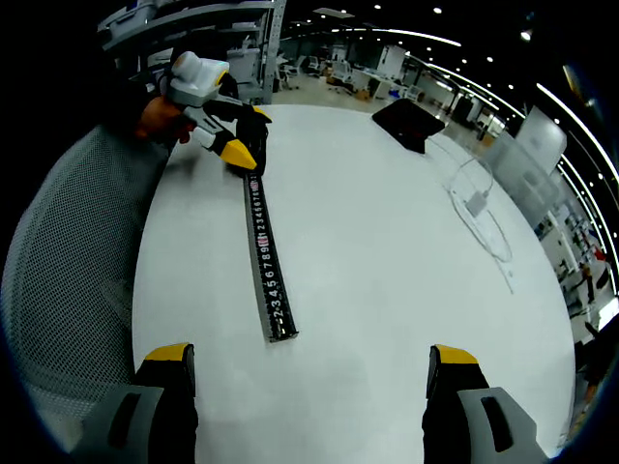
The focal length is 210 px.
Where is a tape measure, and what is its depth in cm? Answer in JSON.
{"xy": [274, 308], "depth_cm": 16.9}
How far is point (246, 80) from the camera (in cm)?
89.0
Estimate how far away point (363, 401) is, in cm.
14.4
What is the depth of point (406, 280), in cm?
22.6
